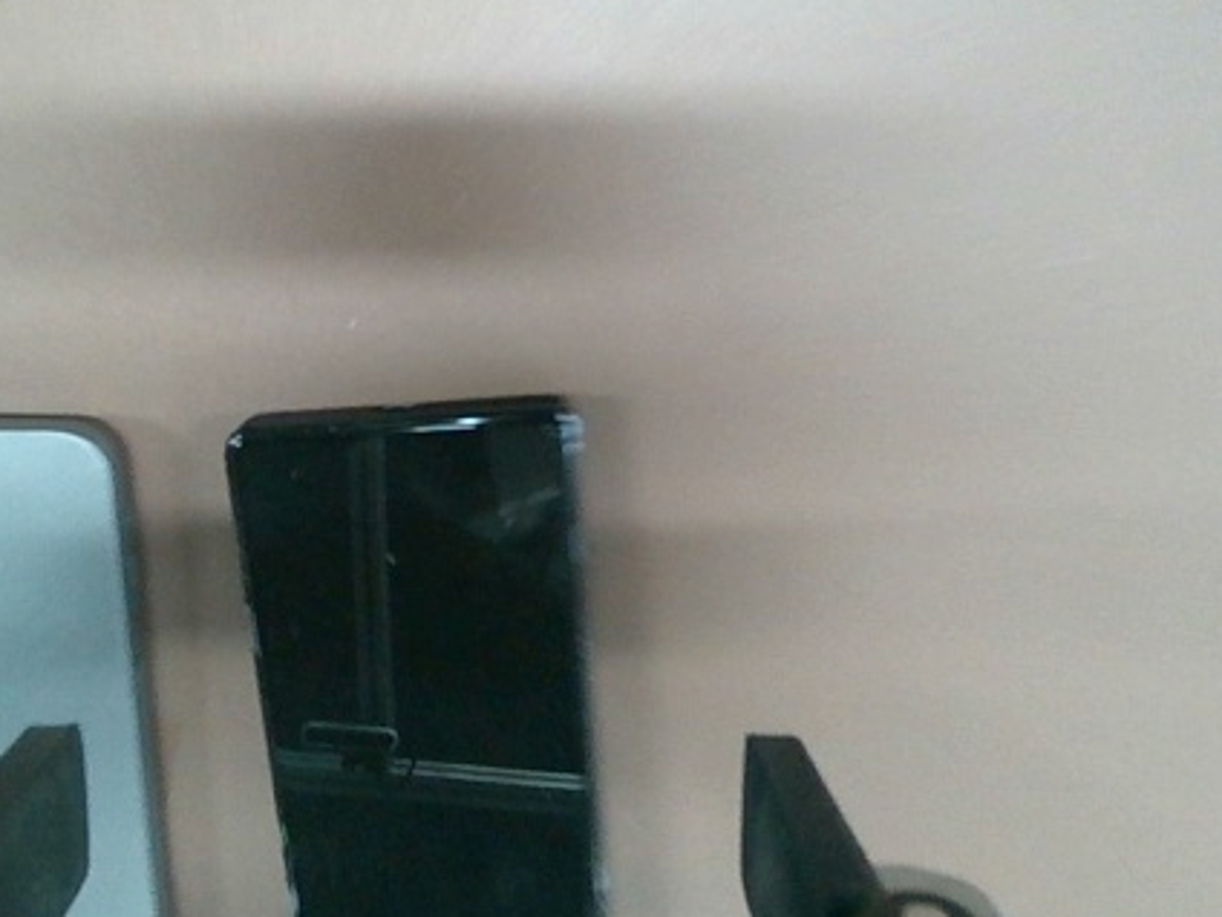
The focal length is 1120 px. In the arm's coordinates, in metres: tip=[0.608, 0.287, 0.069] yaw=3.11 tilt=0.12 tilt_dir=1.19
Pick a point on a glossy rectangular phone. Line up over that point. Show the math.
Glossy rectangular phone: pixel (413, 549)
Going straight down, the gripper lands at: (454, 589)
Gap right in the picture ~ -0.008 m
Gap up in the picture ~ 0.008 m
Picture right, in the arm's axes = (cos(yaw), sin(yaw)) = (cos(3.11), sin(3.11)) = (-1.000, 0.032)
Picture up, in the arm's axes = (-sin(yaw), cos(yaw)) = (-0.032, -1.000)
Move = gap right * picture right + gap up * picture up = -0.008 * (-1.000, 0.032) + 0.008 * (-0.032, -1.000) = (0.008, -0.008) m
Target = tip + move = (0.608, 0.287) + (0.008, -0.008) = (0.616, 0.279) m
Length of the move = sqrt(0.008**2 + (-0.008)**2) = 0.011 m
Lined up before the move (within 0.02 m)? 0.011 < 0.02, so yes
